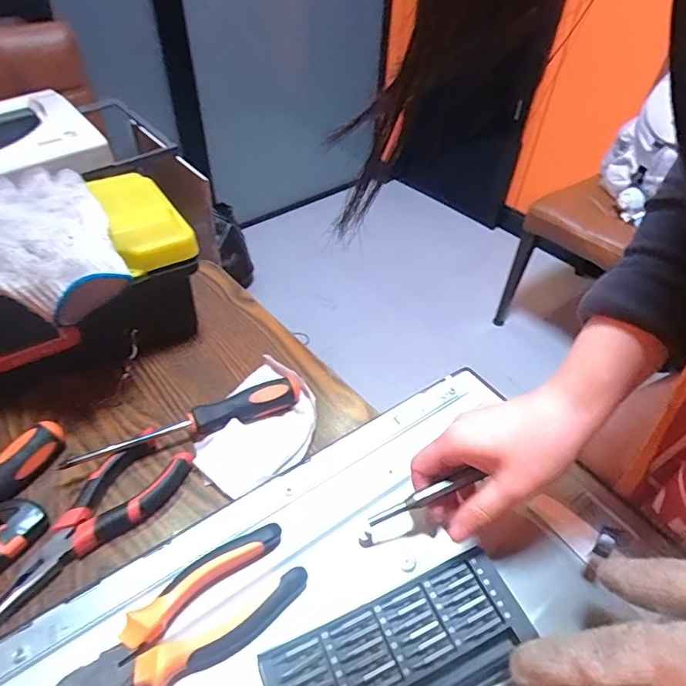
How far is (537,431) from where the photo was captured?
0.942ft

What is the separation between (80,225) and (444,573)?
36.4 centimetres

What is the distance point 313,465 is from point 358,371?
125.1cm

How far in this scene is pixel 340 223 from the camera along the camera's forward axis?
6.501 feet

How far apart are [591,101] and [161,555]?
178.4cm

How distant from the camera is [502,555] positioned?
33.3 centimetres

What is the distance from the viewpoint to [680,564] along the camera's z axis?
0.26 meters

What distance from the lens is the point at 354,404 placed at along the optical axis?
0.43 m

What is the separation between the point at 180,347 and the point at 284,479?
190mm

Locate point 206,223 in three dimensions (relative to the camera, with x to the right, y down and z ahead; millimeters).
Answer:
(-324, -285, 1153)

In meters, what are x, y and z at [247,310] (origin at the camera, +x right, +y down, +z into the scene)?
(-0.103, -0.035, 0.524)

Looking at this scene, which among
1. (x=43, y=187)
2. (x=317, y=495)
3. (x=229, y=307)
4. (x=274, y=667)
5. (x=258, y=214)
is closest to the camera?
(x=274, y=667)

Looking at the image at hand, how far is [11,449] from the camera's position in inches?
14.07

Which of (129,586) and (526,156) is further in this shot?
(526,156)

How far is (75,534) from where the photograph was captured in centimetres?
32.6

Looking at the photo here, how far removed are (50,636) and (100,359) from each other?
0.803 feet

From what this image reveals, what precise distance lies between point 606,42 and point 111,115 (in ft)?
4.58

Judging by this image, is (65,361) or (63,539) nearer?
(63,539)

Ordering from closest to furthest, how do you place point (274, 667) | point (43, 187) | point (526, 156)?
point (274, 667), point (43, 187), point (526, 156)

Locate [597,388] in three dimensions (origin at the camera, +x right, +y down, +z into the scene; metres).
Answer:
(0.147, 0.026, 0.280)

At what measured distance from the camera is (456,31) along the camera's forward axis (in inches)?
66.49

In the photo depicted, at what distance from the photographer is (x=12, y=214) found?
37.6 centimetres

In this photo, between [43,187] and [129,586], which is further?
[43,187]
